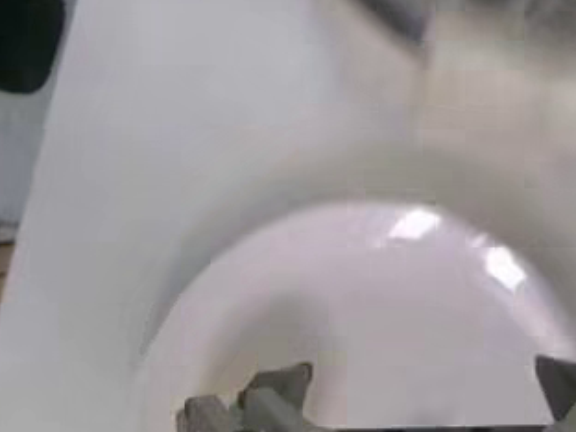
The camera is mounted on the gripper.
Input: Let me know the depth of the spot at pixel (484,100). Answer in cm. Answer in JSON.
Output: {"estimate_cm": 25.7}
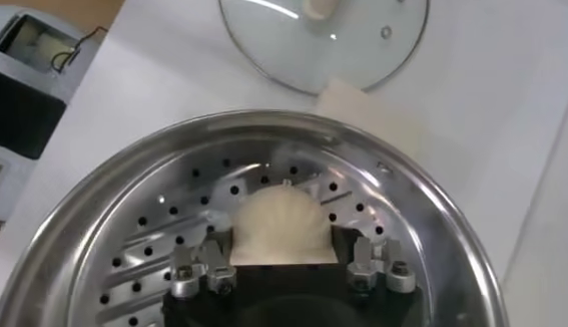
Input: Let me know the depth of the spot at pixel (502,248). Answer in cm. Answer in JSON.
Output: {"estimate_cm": 43.4}
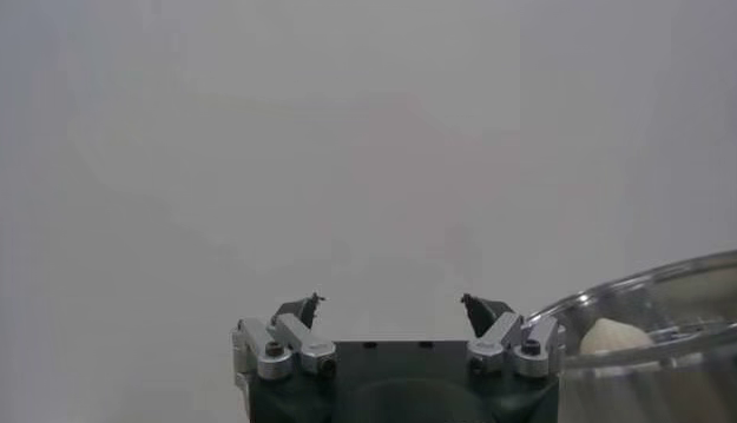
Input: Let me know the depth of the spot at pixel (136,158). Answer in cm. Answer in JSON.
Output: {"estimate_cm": 54.9}
